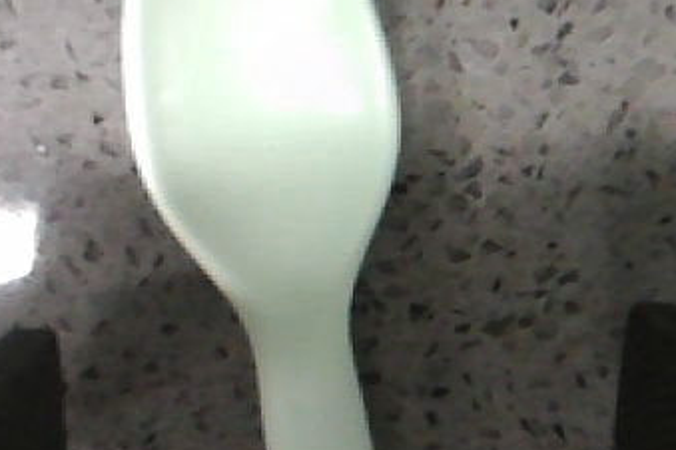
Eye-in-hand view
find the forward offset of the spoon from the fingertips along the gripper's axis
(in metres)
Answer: 0.010 metres
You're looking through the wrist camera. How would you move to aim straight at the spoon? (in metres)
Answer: left by 0.009 metres, then up by 0.035 metres
